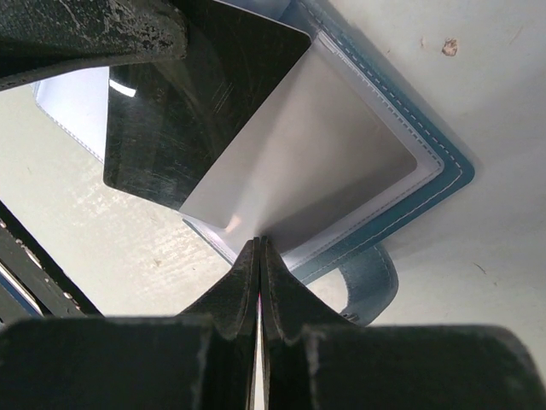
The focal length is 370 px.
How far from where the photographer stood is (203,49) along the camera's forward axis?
0.108m

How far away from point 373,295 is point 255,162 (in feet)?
0.227

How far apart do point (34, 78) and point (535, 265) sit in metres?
0.157

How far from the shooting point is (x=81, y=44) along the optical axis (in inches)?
3.57

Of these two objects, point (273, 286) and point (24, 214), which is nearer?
point (273, 286)

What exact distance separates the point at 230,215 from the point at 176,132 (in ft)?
0.129

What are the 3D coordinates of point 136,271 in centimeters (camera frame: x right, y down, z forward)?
(-7.8, 3.8, 20.6)

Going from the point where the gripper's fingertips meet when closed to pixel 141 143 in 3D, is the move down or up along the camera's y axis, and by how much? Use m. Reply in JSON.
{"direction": "up", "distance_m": 0.039}

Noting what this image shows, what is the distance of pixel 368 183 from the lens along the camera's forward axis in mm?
122

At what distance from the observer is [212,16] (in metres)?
0.102

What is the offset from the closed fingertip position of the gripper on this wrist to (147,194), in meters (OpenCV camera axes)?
(-0.046, -0.021, 0.000)

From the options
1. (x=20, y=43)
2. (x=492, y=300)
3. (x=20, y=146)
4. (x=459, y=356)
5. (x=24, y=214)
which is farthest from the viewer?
(x=24, y=214)

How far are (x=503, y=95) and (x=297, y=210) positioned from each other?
0.072m

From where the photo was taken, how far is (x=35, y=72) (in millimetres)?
91

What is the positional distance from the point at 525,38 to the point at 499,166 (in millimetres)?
35

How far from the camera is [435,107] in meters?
0.108

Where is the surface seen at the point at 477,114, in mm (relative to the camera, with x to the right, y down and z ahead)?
(57, -26, 104)

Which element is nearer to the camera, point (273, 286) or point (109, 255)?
point (273, 286)

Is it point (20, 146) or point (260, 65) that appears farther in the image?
point (20, 146)

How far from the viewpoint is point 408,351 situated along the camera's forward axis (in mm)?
32

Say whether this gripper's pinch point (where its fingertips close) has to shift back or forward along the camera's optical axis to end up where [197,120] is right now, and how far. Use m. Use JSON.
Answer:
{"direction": "back", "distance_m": 0.025}

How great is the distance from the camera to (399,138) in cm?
11.2

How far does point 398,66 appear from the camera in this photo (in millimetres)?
105

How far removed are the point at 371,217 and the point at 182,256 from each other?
0.326 feet

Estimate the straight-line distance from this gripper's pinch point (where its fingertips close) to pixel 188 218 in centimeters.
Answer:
3.3

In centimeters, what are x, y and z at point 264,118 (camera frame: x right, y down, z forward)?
(-0.3, -2.8, 12.1)

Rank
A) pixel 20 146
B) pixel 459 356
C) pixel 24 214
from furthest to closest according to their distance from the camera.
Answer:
pixel 24 214
pixel 20 146
pixel 459 356
